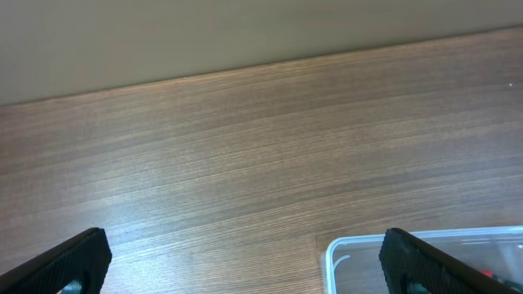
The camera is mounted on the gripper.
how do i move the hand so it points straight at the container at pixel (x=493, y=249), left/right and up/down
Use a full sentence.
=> In its own frame, the gripper should go toward the container by 12.2 in right and 8.4 in down.
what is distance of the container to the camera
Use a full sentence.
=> The container has a depth from the camera of 14.2 in.
